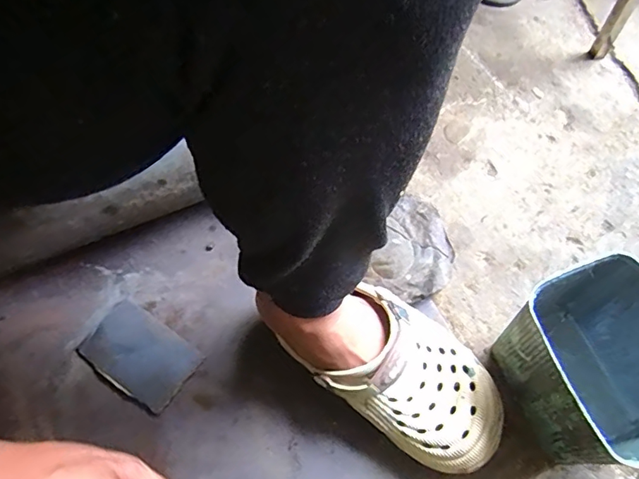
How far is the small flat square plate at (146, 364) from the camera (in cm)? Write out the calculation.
Endpoints: (98, 324), (181, 388)
Real size ~ 11.1 cm
Size in the image = sqrt((181 - 98)**2 + (388 - 324)**2) = 105 px
Focal length ~ 490 px
Depth = focal length * real size / size in the image = 490 * 11.1 / 105 = 51.8 cm
